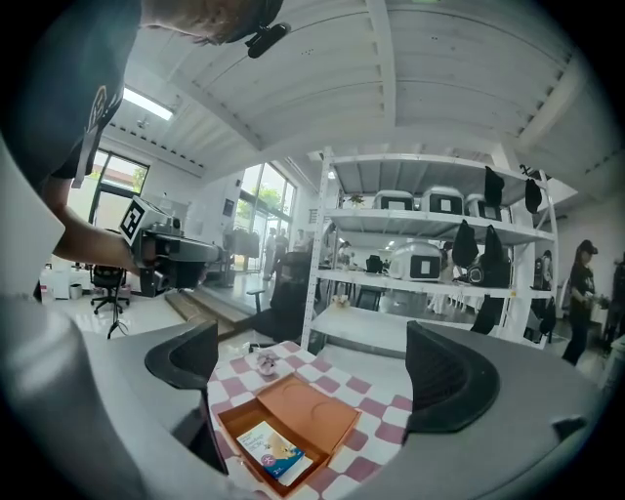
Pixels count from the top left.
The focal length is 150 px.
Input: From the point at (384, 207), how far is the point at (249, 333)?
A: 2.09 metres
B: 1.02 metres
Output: A
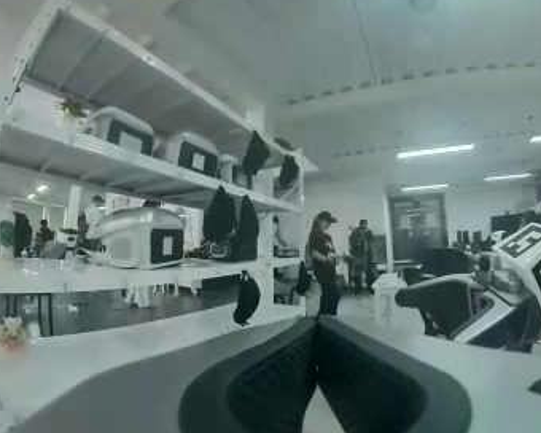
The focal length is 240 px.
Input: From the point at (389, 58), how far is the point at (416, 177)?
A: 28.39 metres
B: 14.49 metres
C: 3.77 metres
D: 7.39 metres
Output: C
